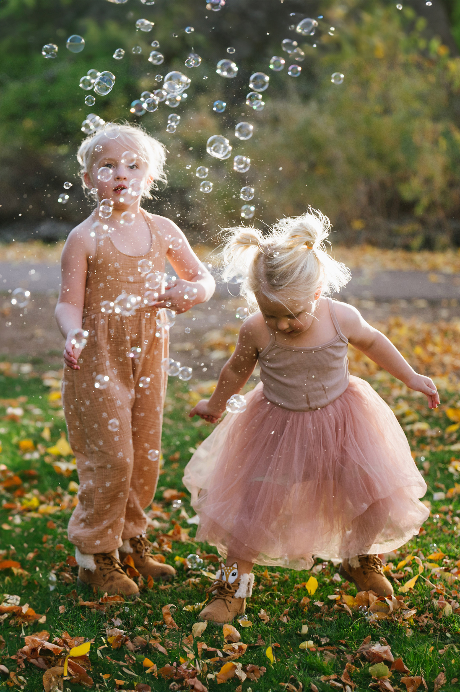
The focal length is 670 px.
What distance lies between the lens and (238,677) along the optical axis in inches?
84.0

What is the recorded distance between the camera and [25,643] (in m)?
2.38

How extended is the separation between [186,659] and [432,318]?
6.09m

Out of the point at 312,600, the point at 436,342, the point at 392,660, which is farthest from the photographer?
the point at 436,342

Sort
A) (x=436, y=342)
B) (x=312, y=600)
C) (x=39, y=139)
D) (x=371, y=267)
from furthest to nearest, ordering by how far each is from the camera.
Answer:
(x=39, y=139), (x=371, y=267), (x=436, y=342), (x=312, y=600)

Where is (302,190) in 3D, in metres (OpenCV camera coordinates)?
(1.20, -2.58, 11.01)

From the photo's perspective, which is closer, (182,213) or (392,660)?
(392,660)

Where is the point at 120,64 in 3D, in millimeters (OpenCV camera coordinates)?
(-2024, -5196, 12312)

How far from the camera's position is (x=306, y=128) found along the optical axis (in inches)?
467

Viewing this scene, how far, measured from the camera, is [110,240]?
2547 mm

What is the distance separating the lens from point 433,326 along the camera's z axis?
23.2 ft

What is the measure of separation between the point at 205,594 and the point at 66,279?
4.47 ft

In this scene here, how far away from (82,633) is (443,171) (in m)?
11.4

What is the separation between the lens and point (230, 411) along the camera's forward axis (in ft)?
8.36

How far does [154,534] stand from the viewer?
130 inches

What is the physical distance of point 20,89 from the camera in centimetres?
1689

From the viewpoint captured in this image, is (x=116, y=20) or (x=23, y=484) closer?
(x=23, y=484)

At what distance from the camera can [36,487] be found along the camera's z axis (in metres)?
3.95

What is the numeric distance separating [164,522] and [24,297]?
1393mm

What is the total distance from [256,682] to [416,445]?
7.70ft

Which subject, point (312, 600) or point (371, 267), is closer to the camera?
point (312, 600)

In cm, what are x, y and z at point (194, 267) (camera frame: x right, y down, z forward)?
(-15, -32, 269)

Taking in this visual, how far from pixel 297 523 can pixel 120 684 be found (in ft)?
2.59
